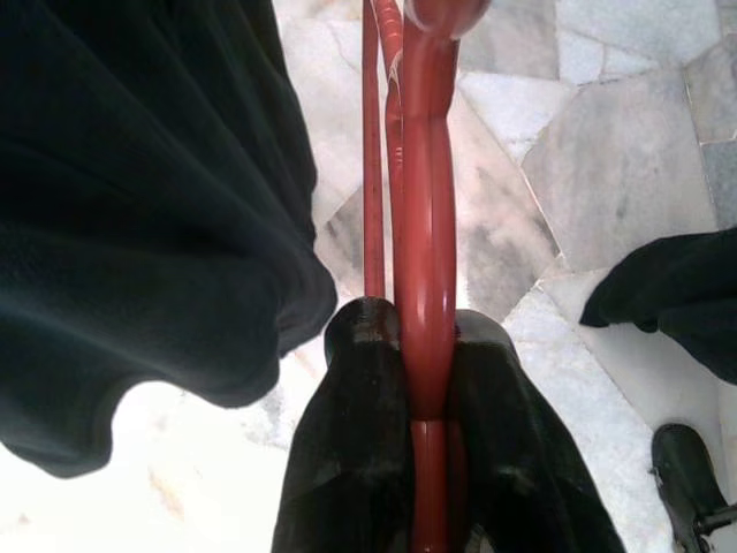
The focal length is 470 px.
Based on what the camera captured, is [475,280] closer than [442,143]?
No

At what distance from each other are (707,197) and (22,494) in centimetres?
111.6

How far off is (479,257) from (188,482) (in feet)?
1.764

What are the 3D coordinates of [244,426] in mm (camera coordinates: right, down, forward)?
(-186, 217, 679)

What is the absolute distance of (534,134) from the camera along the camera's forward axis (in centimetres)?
76.2

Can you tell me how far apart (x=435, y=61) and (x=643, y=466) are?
2.389ft

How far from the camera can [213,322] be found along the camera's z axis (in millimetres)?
139

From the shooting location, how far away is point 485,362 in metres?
0.074

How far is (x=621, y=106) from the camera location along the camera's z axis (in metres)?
0.767

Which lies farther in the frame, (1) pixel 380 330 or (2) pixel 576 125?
(2) pixel 576 125

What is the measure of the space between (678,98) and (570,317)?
422mm

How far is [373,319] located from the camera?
3.22 inches

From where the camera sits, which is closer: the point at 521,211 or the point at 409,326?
the point at 409,326

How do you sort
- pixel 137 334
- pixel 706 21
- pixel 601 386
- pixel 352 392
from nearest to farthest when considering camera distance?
1. pixel 352 392
2. pixel 137 334
3. pixel 601 386
4. pixel 706 21

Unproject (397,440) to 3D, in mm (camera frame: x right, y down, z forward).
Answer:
(3, 21, 61)

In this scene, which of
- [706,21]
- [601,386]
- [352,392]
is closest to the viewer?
[352,392]

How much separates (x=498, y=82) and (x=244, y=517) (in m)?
0.788

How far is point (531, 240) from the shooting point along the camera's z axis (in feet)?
2.348

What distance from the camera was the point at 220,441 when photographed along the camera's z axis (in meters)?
0.677

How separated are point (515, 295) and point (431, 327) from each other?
0.654 meters

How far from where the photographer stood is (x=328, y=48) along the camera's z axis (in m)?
0.834

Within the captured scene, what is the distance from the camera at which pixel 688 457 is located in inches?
23.41

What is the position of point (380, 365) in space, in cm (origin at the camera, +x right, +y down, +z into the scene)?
(0.1, 1.4, 7.2)
